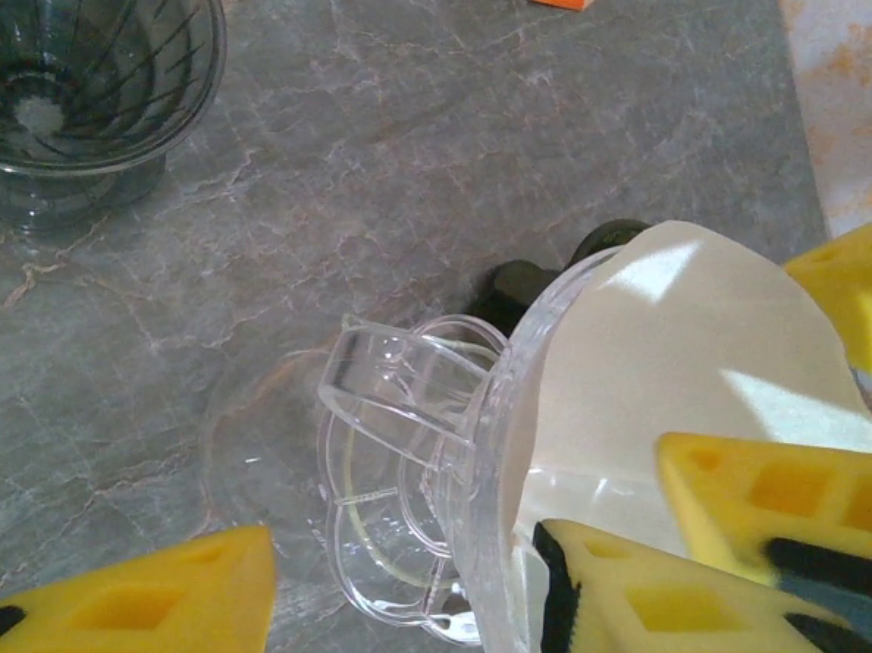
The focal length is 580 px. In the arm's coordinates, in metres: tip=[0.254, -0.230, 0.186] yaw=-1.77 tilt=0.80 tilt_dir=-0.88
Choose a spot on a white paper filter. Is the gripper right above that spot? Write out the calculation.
White paper filter: at (667, 351)
Going straight down, the gripper lands at: (180, 471)
Gap right in the image ≈ 0.073 m
Gap up in the image ≈ 0.036 m
Image right, in the arm's axes = (cos(yaw), sin(yaw)) = (cos(-1.77), sin(-1.77)) = (-0.198, -0.980)
Image up, in the arm's axes = (-sin(yaw), cos(yaw)) = (0.980, -0.198)
Move = gap right * image right + gap up * image up = 0.073 * (-0.198, -0.980) + 0.036 * (0.980, -0.198) = (0.021, -0.079) m
Target = tip + move = (0.254, -0.230) + (0.021, -0.079) = (0.275, -0.309) m
Length of the move = sqrt(0.021^2 + (-0.079)^2) = 0.082 m
Lined up (within 0.02 m)? 0.082 >= 0.02, so no
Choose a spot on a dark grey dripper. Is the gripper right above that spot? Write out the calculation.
Dark grey dripper: at (65, 72)
Going straight down, the gripper lands at: (180, 471)
Gap right in the image ≈ -0.052 m
Gap up in the image ≈ 0.156 m
Image right, in the arm's axes = (cos(yaw), sin(yaw)) = (cos(-1.77), sin(-1.77)) = (-0.198, -0.980)
Image up, in the arm's axes = (-sin(yaw), cos(yaw)) = (0.980, -0.198)
Move = gap right * image right + gap up * image up = -0.052 * (-0.198, -0.980) + 0.156 * (0.980, -0.198) = (0.163, 0.020) m
Target = tip + move = (0.254, -0.230) + (0.163, 0.020) = (0.417, -0.210) m
Length of the move = sqrt(0.163^2 + 0.020^2) = 0.164 m
Lined up (within 0.02 m)? 0.164 >= 0.02, so no
